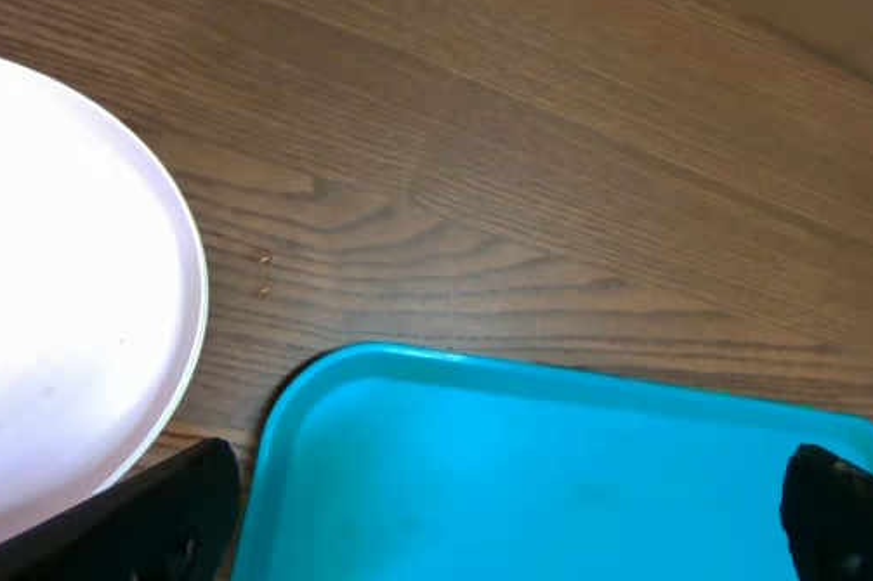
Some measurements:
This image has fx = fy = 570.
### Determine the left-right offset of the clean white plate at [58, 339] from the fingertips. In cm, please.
17.4 to the left

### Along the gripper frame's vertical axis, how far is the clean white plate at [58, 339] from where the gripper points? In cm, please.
4.6 down

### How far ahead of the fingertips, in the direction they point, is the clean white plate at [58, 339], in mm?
110

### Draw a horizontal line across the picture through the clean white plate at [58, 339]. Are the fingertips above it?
no

